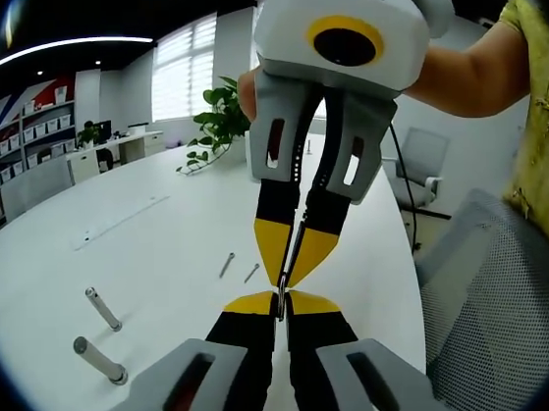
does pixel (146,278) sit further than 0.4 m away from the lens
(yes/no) No.
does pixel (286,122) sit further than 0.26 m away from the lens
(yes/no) No.
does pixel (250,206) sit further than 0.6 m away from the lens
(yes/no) No.
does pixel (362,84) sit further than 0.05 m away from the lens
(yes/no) Yes.
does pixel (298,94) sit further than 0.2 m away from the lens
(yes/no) No.
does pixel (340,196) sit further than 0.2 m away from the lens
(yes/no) No.
